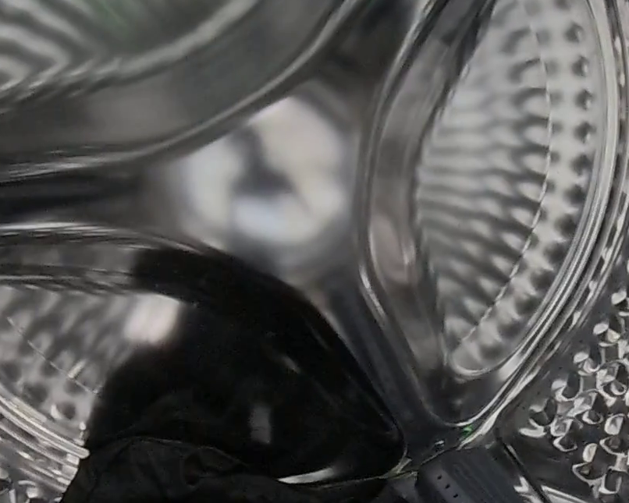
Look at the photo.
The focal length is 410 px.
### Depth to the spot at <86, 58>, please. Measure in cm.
Close to 16.5 cm.

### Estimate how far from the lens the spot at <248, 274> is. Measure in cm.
That's 20.7 cm.

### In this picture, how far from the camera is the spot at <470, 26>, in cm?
That's 18.6 cm.

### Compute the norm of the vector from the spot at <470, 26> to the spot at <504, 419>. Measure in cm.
Estimated: 27.6 cm.

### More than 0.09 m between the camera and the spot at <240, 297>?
Yes.

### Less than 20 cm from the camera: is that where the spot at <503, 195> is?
No.

